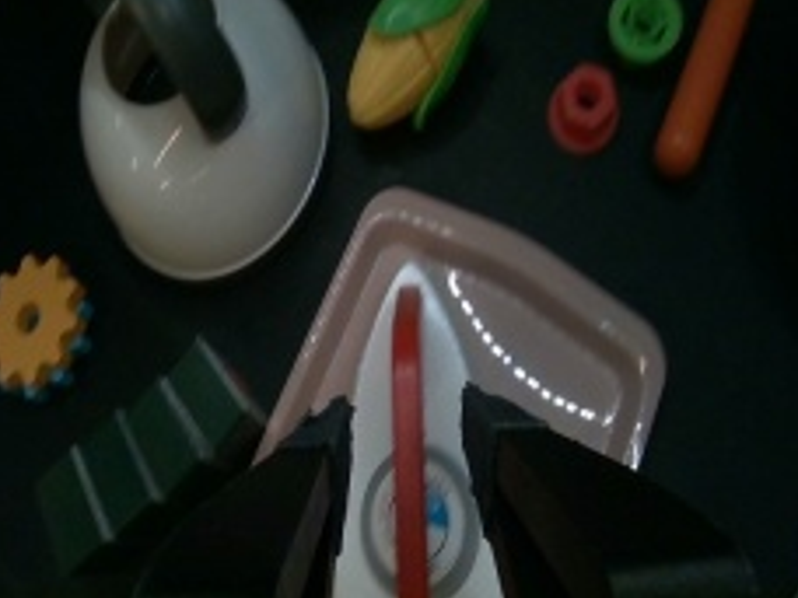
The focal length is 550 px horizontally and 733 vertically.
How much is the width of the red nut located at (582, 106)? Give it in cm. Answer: 3.2cm
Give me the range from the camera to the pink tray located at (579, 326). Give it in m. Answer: 0.245m
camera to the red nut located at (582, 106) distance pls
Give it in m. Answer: 0.272m
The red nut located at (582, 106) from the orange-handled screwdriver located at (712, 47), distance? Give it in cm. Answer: 6.1cm
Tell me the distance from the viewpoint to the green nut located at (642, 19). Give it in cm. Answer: 26.9cm
